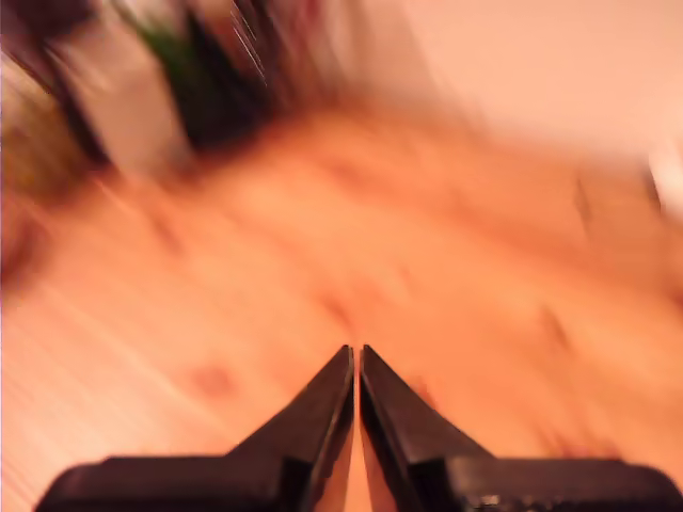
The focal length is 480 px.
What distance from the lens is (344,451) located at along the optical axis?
107 millimetres

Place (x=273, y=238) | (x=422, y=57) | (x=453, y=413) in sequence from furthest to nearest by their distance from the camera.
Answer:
(x=422, y=57) > (x=273, y=238) > (x=453, y=413)

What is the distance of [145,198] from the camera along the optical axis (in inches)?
24.76

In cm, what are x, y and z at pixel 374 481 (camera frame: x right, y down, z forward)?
(0.5, 4.7, 10.2)

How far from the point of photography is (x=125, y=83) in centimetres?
63.3

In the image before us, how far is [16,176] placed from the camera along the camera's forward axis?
25.26 inches

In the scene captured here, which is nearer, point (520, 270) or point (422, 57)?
point (520, 270)

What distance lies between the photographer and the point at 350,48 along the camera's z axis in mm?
823

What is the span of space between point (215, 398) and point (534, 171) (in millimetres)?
472

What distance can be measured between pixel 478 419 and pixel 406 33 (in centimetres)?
59.1

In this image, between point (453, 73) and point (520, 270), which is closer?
point (520, 270)

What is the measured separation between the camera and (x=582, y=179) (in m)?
0.61

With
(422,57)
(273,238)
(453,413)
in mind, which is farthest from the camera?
(422,57)

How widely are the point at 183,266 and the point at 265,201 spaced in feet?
0.45

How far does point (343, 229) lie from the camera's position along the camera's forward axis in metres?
0.57

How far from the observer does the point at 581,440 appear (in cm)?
37.8

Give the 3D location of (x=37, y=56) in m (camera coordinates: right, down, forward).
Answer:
(-0.381, -0.246, 0.598)

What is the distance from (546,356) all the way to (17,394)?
46.9cm

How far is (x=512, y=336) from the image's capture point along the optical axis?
1.473 ft

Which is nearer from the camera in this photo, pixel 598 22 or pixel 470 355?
pixel 470 355

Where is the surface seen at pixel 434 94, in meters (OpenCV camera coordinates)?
(0.139, -0.259, 0.779)

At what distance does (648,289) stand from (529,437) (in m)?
0.21

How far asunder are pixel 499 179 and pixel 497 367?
0.28 metres
